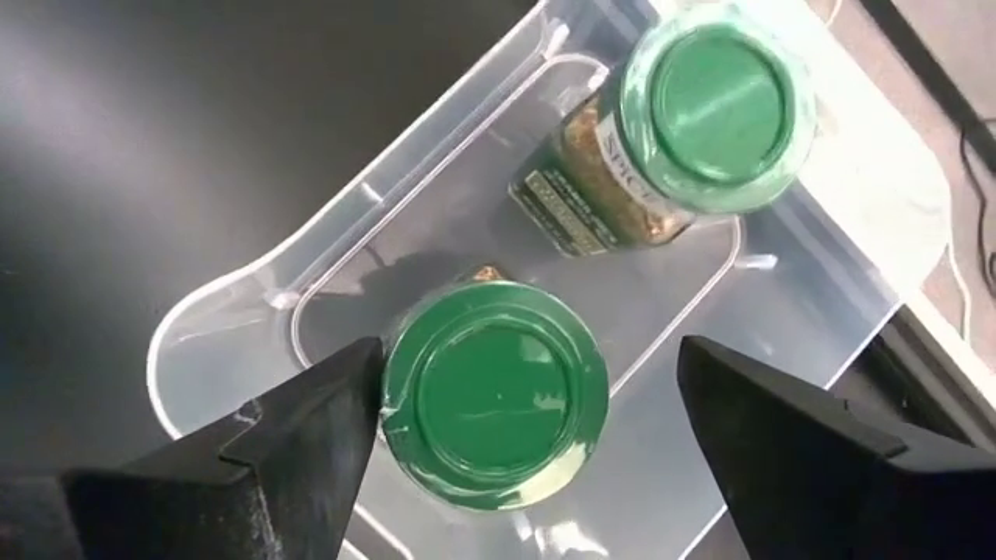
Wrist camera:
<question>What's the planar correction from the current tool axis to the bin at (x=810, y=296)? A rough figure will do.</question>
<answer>right by 0.12 meters, then down by 0.03 meters</answer>
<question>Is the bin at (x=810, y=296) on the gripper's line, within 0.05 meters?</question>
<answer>no</answer>
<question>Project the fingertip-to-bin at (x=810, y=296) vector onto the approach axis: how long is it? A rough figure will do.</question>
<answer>0.10 meters</answer>
